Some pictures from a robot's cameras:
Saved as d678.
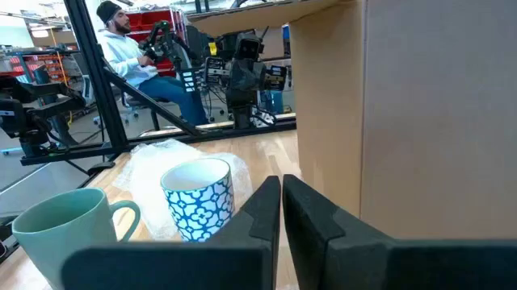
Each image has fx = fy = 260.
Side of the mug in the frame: left.
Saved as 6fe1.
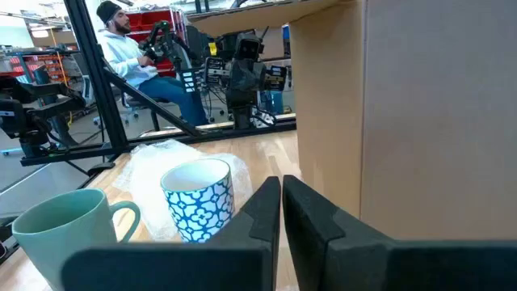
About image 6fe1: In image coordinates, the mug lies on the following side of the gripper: left.
